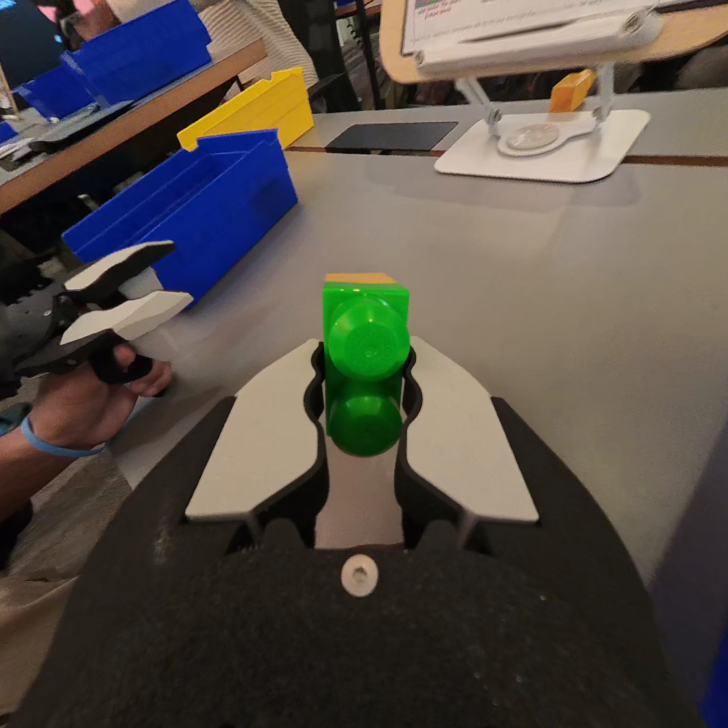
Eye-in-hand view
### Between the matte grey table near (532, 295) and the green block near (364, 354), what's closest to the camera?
green block

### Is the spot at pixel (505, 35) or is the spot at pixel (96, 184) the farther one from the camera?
spot at pixel (96, 184)

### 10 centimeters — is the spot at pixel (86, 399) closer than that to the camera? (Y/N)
N

